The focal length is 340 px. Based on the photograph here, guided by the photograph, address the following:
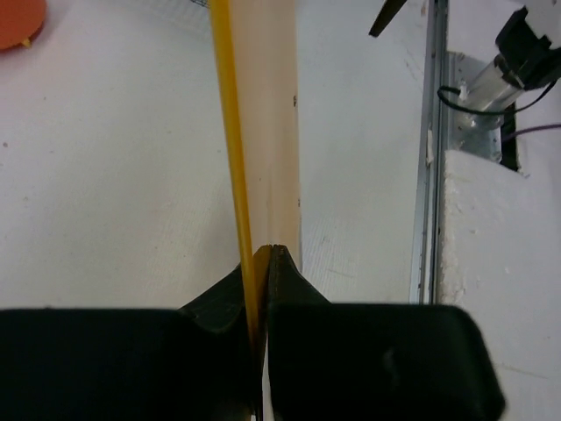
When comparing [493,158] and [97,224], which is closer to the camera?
[97,224]

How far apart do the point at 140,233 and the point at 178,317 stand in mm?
364

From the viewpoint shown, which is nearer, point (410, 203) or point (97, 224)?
point (97, 224)

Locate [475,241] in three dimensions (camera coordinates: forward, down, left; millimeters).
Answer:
(454, 36, -257)

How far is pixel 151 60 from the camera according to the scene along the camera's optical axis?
1.472 feet

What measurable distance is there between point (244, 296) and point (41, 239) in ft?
1.138

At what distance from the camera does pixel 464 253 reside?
44.4 cm

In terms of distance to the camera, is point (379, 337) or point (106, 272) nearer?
point (379, 337)

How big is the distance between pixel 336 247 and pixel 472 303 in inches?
7.27

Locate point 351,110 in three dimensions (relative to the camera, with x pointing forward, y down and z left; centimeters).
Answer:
(49.4, -15.0, -10.0)

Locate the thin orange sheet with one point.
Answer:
(230, 132)

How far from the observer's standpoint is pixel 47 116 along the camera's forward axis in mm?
391

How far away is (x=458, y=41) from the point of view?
594 mm

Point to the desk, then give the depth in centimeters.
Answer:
(114, 175), 38.4 centimeters

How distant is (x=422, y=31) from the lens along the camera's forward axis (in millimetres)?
598

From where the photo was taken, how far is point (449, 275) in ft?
1.404

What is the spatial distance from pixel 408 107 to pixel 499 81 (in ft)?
0.396

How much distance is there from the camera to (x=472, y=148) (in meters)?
0.509

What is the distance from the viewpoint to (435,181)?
0.482 m
